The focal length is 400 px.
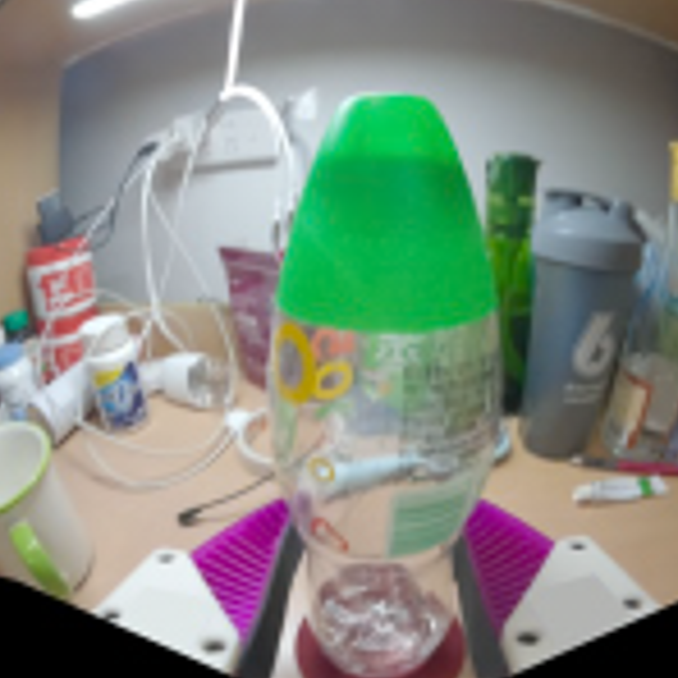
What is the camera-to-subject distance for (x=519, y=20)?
387mm

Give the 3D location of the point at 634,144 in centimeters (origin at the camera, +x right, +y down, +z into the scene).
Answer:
(43.8, -29.5, 42.3)

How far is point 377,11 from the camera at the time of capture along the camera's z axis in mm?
417

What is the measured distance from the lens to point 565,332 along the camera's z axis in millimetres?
262

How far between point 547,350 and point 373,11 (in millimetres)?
502

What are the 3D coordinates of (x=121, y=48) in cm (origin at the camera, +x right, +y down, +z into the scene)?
(-39.6, -50.0, 46.9)

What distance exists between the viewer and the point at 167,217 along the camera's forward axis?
0.571 meters

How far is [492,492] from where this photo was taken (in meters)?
0.276

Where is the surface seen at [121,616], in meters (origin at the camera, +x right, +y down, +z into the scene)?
(-0.052, 0.064, 0.064)

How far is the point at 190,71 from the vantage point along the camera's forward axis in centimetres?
48.2

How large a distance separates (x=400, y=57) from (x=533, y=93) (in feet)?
0.629

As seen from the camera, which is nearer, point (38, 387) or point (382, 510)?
point (382, 510)

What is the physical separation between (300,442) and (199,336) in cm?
41.7

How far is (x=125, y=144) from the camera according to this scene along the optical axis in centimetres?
53.2

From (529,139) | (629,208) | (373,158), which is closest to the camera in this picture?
(373,158)

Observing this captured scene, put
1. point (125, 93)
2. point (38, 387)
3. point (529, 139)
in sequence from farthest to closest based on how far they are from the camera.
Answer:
point (125, 93) > point (529, 139) > point (38, 387)

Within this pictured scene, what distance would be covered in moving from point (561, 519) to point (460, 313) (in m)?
0.250

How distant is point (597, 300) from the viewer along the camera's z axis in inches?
9.39

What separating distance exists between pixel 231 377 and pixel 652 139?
0.688 m

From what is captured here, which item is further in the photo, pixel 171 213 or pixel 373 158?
pixel 171 213

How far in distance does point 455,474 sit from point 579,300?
221 mm

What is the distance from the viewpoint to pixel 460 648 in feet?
0.510

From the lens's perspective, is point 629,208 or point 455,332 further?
point 629,208
